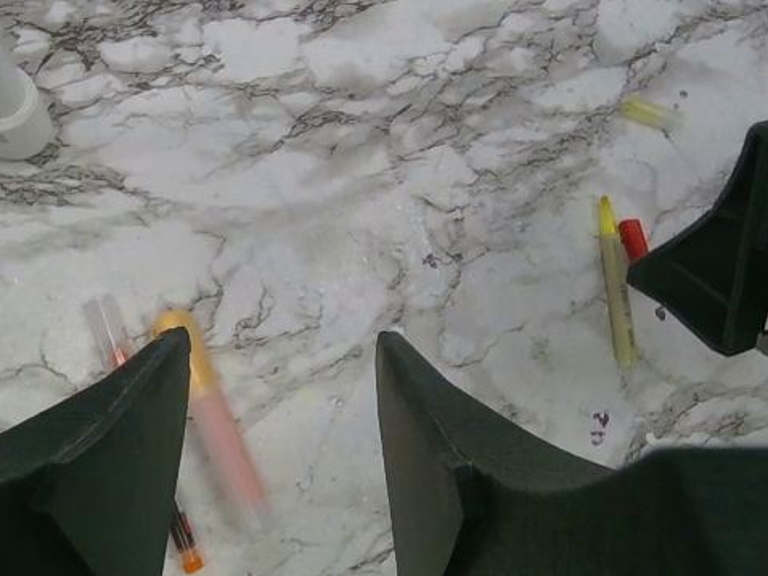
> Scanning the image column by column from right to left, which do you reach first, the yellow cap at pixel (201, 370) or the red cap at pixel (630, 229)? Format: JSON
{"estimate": "the red cap"}
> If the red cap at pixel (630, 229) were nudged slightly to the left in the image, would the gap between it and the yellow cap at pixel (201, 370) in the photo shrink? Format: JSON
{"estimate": "yes"}
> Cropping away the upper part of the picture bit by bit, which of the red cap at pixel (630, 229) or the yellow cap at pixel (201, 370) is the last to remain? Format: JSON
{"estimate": "the yellow cap"}
